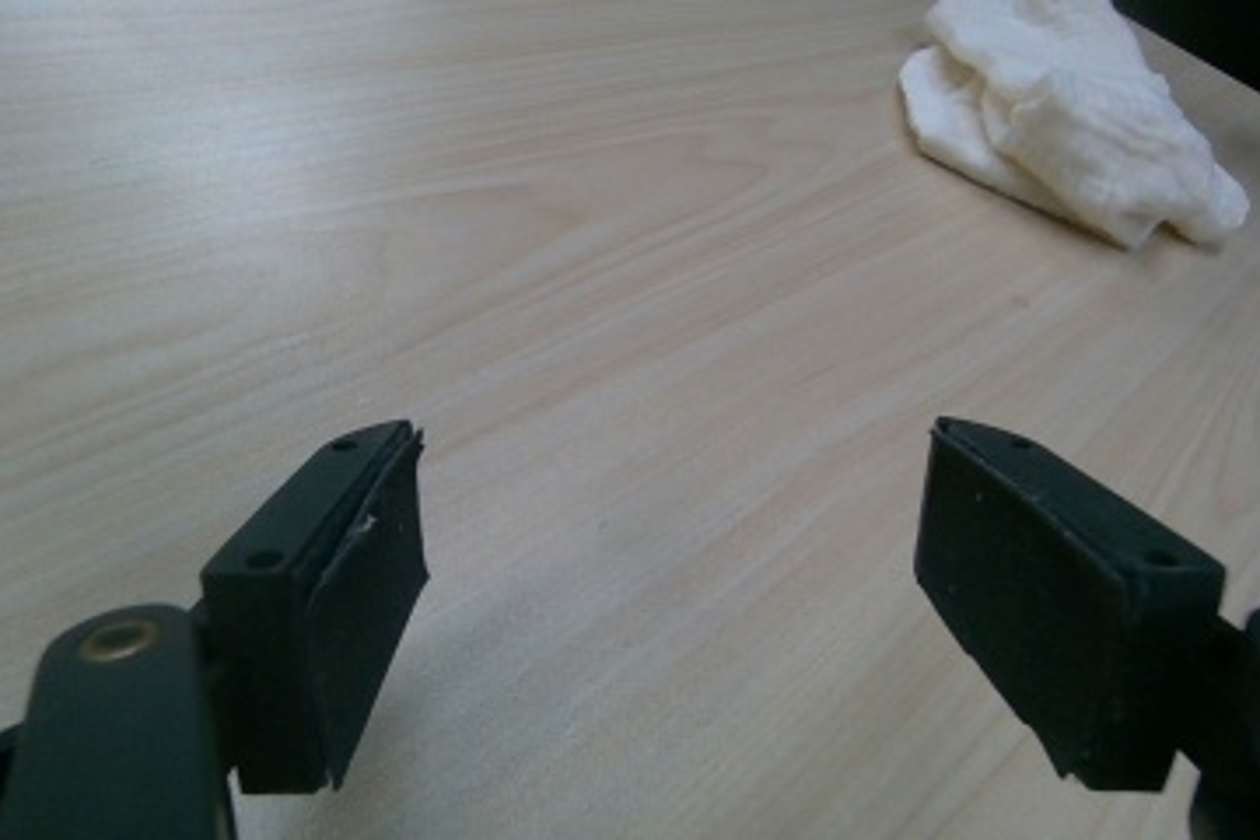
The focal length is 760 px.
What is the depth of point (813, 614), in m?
0.155
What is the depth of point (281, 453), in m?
0.147
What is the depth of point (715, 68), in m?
0.295
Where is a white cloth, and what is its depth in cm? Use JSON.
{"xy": [1044, 113], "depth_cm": 27.1}
